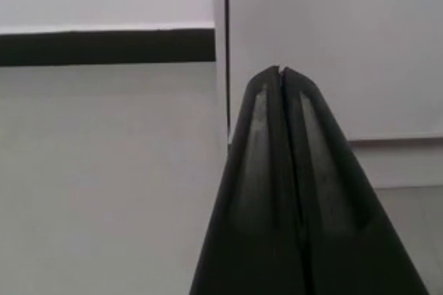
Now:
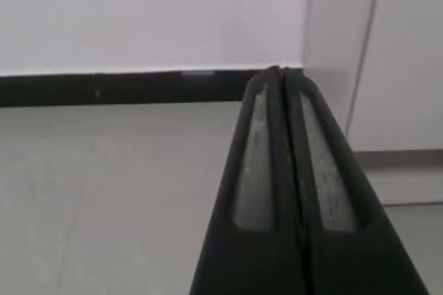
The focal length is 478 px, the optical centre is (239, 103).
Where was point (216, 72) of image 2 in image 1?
[120, 32]
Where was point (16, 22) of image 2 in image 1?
out of view
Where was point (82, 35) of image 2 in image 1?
out of view
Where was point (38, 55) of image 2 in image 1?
out of view
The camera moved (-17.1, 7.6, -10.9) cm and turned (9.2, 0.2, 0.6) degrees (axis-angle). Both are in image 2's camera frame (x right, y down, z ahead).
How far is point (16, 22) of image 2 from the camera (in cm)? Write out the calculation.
In image 1: out of view, so can't triangulate
Estimated depth: about 84.6 cm
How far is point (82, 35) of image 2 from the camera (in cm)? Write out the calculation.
In image 1: out of view, so can't triangulate
Estimated depth: about 87.2 cm
